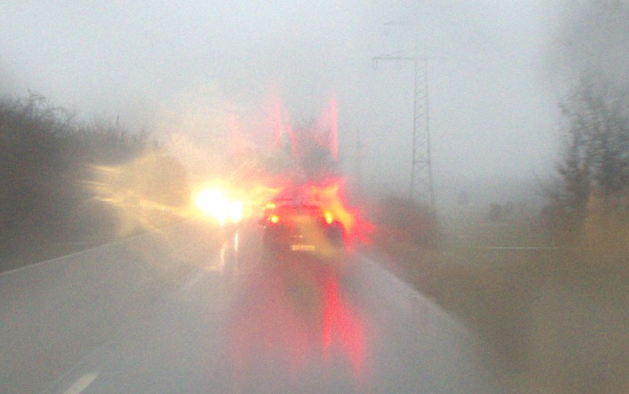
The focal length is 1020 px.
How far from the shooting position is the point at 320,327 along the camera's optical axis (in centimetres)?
2069

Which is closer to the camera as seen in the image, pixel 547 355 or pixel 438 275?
pixel 547 355

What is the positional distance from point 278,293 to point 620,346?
38.5ft

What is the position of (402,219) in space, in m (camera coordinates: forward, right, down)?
(48.17, 4.15, 1.02)

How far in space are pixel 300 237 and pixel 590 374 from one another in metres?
12.1

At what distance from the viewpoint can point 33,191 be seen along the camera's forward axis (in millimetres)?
44429

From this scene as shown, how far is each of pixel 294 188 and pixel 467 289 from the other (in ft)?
18.5

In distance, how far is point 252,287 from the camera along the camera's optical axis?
68.0 ft

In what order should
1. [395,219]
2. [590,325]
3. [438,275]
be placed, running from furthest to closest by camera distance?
[395,219] → [438,275] → [590,325]

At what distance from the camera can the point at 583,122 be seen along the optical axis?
22.4 metres

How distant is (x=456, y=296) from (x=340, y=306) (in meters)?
5.54

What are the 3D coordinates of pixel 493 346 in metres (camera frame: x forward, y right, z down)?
(10.84, 1.90, 1.51)

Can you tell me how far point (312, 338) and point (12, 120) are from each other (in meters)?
27.0

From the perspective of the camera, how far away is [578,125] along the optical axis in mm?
21702

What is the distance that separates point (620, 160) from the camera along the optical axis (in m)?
19.5

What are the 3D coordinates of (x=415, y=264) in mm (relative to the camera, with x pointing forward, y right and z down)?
(21807, 2171, 1378)

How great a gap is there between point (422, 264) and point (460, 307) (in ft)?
24.6

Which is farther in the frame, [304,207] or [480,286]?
[304,207]

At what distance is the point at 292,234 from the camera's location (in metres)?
20.7

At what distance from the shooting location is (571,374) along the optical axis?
29.7 feet

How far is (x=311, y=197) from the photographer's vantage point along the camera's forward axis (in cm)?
2102

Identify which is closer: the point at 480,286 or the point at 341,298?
the point at 480,286

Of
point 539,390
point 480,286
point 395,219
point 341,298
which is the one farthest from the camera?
point 395,219
